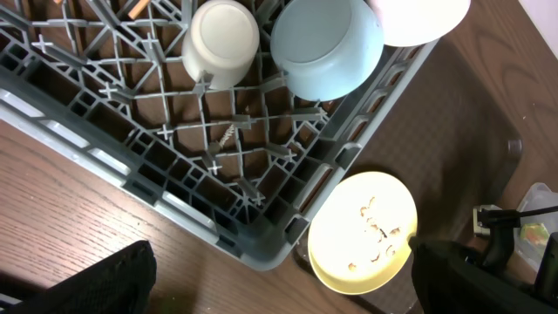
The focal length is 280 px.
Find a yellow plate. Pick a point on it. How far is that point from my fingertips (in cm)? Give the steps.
Where the fingertips would meet: at (278, 257), depth: about 9.5 cm
Yellow plate: at (342, 244), depth: about 42.0 cm
Ahead = object depth - fingertip depth = 42.0 - 9.5 = 32.5 cm
Right of the fingertips: about 9.2 cm
Down from the fingertips: about 9.6 cm
Distance = sqrt(ahead^2 + right^2 + down^2) = sqrt(32.5^2 + 9.2^2 + 9.6^2) = 35.1 cm
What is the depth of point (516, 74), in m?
0.501
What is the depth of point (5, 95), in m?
0.223
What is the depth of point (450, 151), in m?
0.470
